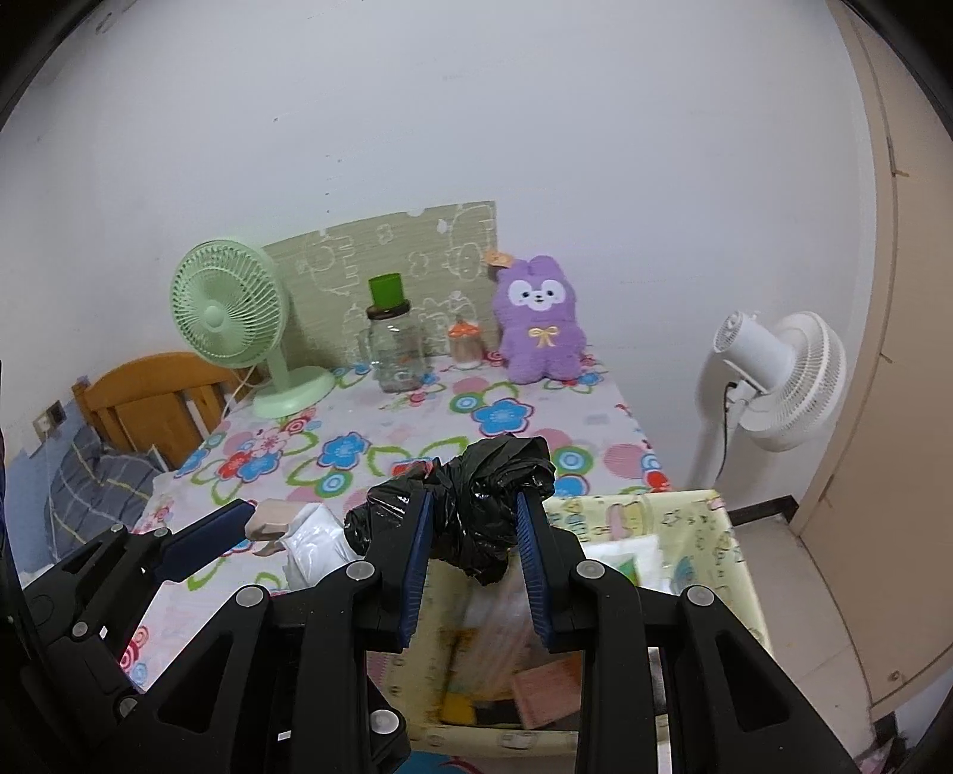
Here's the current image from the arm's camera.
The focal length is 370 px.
(1) Suppose the picture is mirrored left-to-right. Is the white floor fan near x=785, y=417 then to the right or left of the purple plush bunny?
Solution: left
(2) Which direction, left or right, should a viewer glance to move from the white floor fan near x=785, y=417 over to the green desk fan near x=230, y=299 in this picture?
Solution: left
(3) If you flipped this picture across its vertical axis, on which side of the purple plush bunny would the green desk fan near x=230, y=299 be: left or right?
Solution: right
